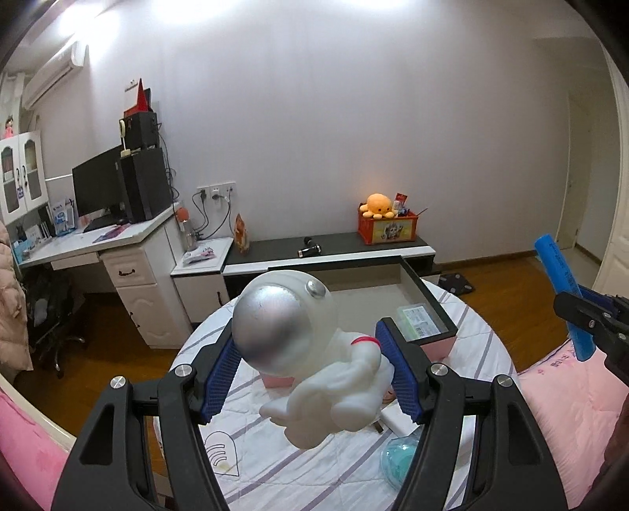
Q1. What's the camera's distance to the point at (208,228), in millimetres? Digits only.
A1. 1442

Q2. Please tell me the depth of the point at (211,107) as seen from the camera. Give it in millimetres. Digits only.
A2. 1114

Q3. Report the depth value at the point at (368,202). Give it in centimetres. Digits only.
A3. 133.3

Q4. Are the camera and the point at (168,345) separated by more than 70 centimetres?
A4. yes

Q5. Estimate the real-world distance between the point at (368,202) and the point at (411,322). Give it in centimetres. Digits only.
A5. 108.5

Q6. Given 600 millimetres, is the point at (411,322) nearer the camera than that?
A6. yes

